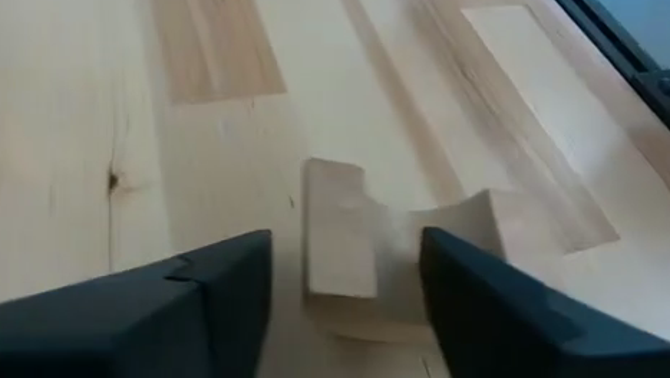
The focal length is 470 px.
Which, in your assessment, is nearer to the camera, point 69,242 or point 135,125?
point 69,242

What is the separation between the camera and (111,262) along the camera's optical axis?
0.106 m

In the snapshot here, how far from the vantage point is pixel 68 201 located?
0.364ft

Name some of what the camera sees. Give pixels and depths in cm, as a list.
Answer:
- plain light wood block (335, 245): 9.7 cm

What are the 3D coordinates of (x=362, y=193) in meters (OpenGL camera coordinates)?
(0.006, -0.001, -0.107)

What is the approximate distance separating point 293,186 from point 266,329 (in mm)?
44

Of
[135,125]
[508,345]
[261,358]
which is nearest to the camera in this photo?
[508,345]

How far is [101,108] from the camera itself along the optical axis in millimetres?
127

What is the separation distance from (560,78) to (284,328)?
5.48 inches

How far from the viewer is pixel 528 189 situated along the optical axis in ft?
0.474

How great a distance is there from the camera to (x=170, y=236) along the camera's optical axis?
4.43 inches

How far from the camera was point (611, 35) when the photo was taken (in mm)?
200

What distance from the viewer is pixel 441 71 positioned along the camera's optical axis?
0.166 metres

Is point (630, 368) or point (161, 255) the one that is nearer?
point (630, 368)

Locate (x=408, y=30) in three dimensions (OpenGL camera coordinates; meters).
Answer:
(0.027, 0.059, -0.174)

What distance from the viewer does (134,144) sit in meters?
0.124

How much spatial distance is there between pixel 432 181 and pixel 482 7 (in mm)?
96

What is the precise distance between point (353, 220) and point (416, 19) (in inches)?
4.30
